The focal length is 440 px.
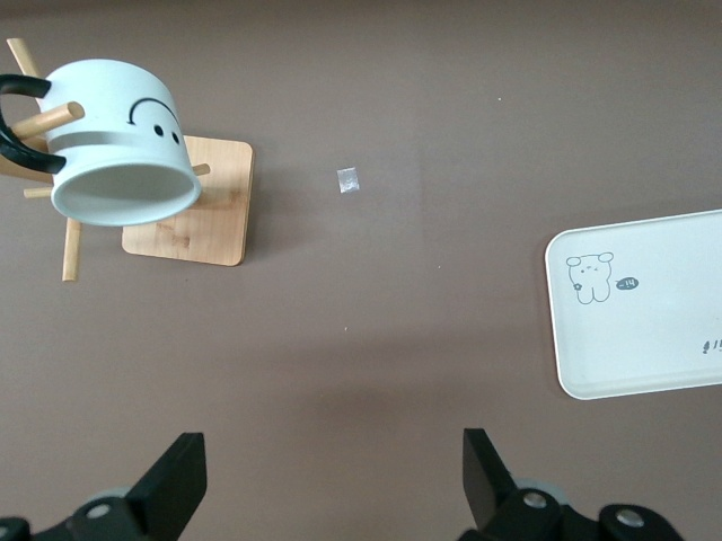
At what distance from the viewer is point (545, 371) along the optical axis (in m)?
0.56

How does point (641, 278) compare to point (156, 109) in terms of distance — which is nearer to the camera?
point (156, 109)

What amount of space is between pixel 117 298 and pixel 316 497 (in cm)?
37.5

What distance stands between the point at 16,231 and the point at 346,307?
45.3 cm

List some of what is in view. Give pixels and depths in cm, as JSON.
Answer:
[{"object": "wooden rack", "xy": [204, 220], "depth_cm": 55.8}, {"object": "small pale scrap", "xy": [349, 180], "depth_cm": 55.7}, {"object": "white smiley cup", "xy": [117, 148], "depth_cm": 27.0}, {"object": "cream rabbit tray", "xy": [667, 339], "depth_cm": 55.2}]

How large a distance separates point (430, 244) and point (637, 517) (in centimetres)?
47.4

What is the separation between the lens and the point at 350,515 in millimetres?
581

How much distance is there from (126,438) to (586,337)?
0.62 m

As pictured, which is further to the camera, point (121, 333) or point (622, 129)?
point (121, 333)

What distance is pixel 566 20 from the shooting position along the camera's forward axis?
53.6 cm

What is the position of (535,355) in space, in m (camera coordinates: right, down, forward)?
(0.220, 0.103, 0.560)

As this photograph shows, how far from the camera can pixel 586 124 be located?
21.33 inches

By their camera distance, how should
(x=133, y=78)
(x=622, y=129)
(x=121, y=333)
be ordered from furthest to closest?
(x=121, y=333) → (x=622, y=129) → (x=133, y=78)

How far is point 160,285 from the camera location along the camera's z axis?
22.59 inches

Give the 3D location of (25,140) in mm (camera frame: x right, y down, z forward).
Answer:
(-203, -81, 259)

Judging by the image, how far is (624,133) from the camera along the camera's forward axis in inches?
21.27

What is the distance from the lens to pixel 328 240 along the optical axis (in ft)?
1.84

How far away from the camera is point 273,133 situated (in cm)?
55.7
